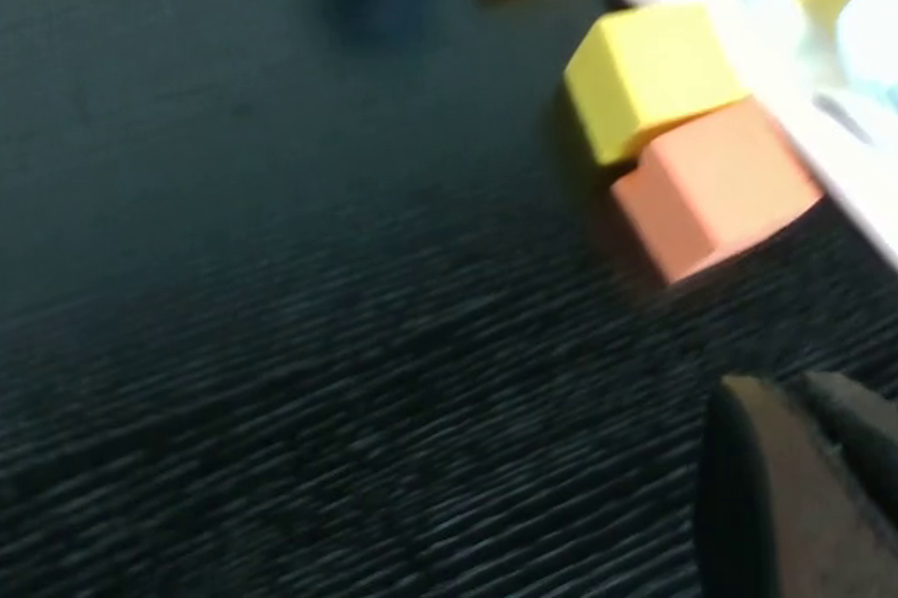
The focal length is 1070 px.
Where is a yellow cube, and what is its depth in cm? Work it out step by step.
Position in the image: (648, 70)
Opposite edges: (575, 108), (716, 37)
Size in the image = √((716 - 575)² + (108 - 37)²) = 158 px
Real size ≈ 4.8 cm
Depth = focal length · real size / size in the image = 1070 · 4.8 / 158 = 32.5 cm
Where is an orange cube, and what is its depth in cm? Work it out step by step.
Position in the image: (719, 181)
Opposite edges: (638, 231), (786, 143)
Size in the image = √((786 - 638)² + (231 - 143)²) = 172 px
Real size ≈ 4.9 cm
Depth = focal length · real size / size in the image = 1070 · 4.9 / 172 = 30.5 cm
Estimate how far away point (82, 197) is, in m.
0.318
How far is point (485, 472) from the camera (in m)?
0.301
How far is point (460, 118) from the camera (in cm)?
33.9
